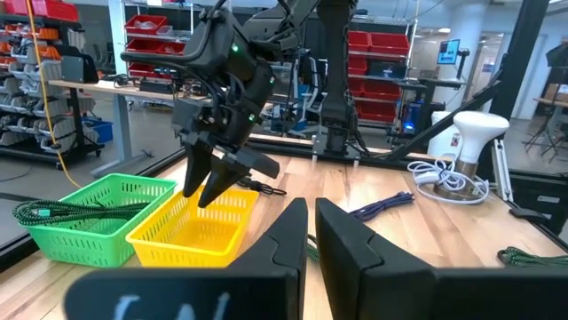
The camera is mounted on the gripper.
how far left-right is the green basket located at (87, 243) relative to the hand
In m, please. left: 0.233
Please give the three-axis offset from the jaws to the yellow basket located at (188, 236). In m, please. left: 0.154, down: 0.188, forward: 0.261
Where is the green basket located at (87, 243) vertically relative to where my hand is pointing, in the wrist camera image in m? down: 0.137
